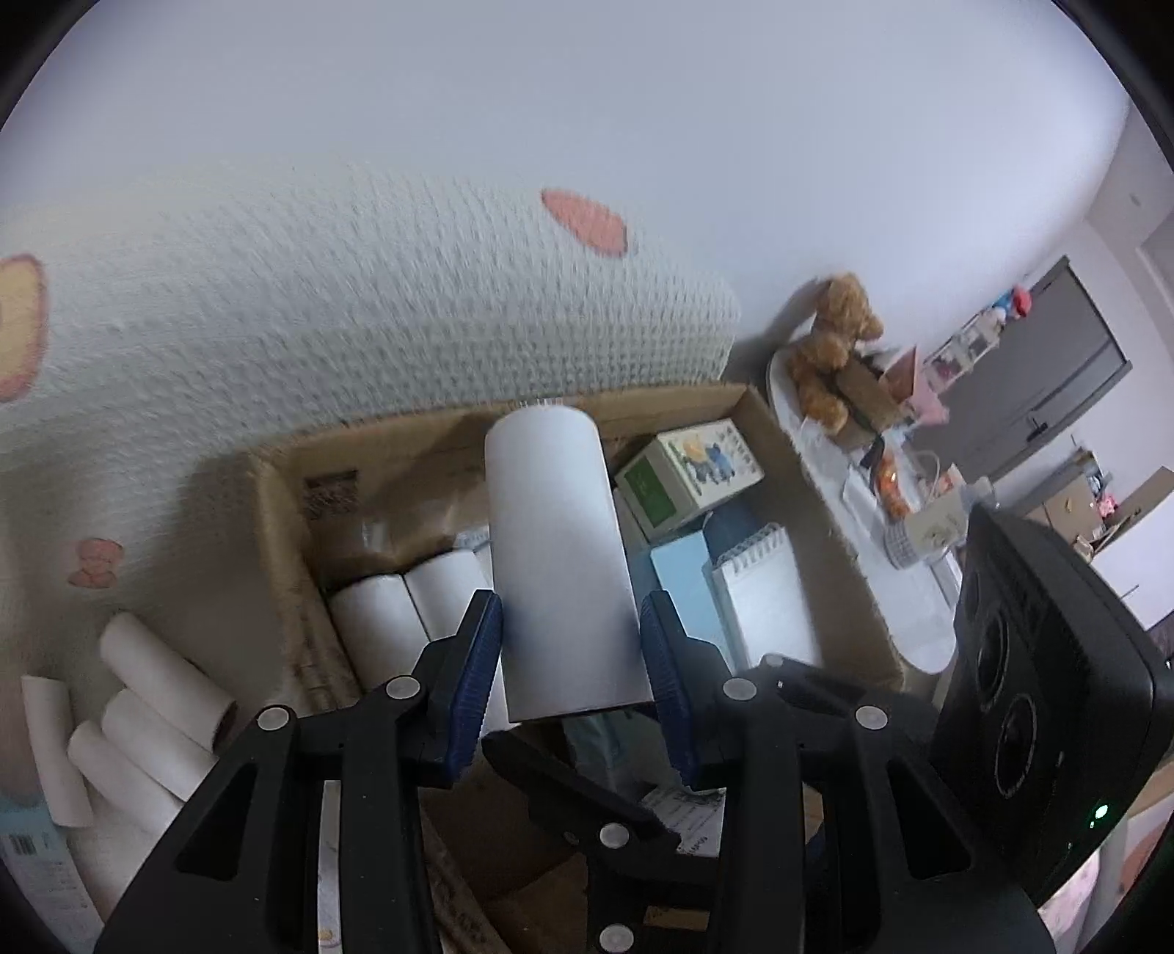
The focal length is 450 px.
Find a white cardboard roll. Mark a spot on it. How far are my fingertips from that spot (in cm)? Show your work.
Where the fingertips would meet: at (575, 609), depth ≈ 13.1 cm
White cardboard roll: at (572, 654), depth ≈ 11.1 cm
Forward = object depth − fingertip depth = 11.1 − 13.1 = -2.0 cm
Right of the fingertips ≈ -0.1 cm
Down from the fingertips ≈ 0.7 cm
Distance = √(forward² + right² + down²) = √((-2.0)² + (-0.1)² + 0.7²) = 2.1 cm
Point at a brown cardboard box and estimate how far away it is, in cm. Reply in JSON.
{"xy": [409, 475], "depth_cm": 17.2}
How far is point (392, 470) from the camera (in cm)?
16.4
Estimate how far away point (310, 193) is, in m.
0.113
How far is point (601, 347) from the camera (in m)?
0.218
